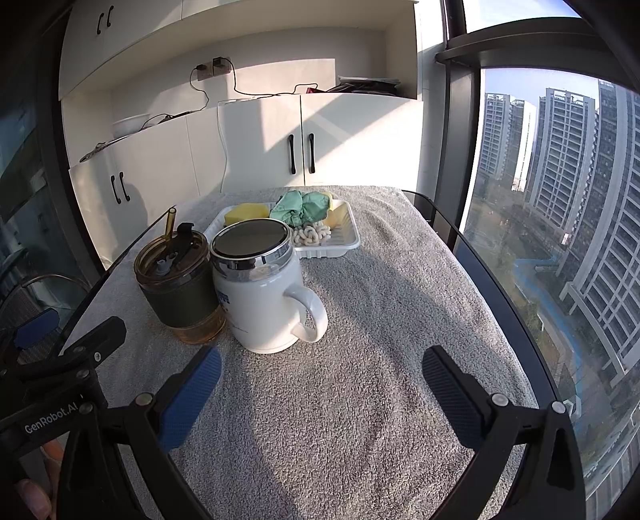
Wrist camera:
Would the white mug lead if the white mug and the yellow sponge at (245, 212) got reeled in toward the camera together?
Yes
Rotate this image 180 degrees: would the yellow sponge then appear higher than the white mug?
No
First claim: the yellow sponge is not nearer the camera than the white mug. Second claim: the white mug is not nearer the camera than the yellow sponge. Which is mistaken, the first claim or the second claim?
The second claim
